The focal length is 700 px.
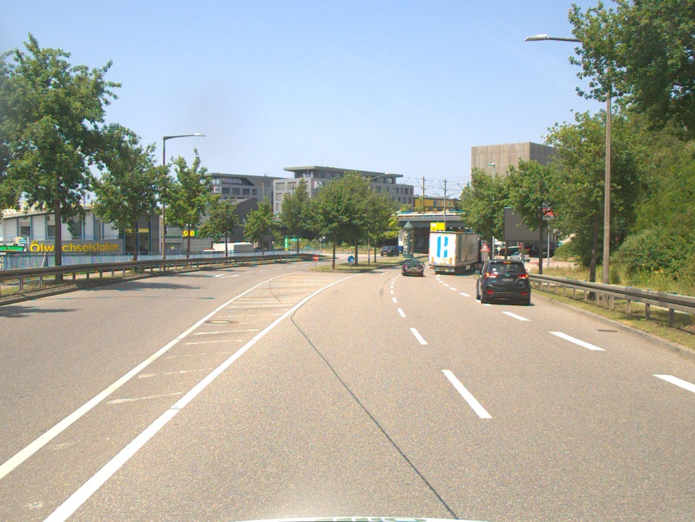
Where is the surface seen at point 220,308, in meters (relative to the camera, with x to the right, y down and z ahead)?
(-3.64, 1.29, 20.04)

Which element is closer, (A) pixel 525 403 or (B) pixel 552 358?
(A) pixel 525 403

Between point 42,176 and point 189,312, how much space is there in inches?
429

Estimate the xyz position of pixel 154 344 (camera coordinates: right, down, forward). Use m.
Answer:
(-3.36, 1.38, 12.15)

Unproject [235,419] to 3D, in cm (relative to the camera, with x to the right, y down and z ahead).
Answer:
(-108, 145, 674)

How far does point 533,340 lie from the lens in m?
13.8

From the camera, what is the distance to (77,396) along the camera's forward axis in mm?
7543

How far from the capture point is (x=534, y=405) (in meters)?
7.49

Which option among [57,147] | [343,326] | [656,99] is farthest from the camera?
[57,147]

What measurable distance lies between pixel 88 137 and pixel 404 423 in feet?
80.8

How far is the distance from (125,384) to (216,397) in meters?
1.37

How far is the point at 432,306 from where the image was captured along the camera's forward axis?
2307 centimetres

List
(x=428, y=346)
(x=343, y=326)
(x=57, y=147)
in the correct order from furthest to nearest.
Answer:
(x=57, y=147) → (x=343, y=326) → (x=428, y=346)

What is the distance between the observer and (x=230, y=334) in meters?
13.7

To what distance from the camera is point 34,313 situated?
660 inches

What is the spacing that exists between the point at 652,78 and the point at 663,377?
6.93 m

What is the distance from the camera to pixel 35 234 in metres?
63.7

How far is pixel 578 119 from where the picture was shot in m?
26.1

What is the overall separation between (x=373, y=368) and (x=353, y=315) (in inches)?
354

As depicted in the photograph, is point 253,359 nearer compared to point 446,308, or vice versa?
point 253,359

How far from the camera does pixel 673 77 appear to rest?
47.1ft

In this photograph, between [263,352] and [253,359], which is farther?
[263,352]

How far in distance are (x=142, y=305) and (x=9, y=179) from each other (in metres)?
9.43
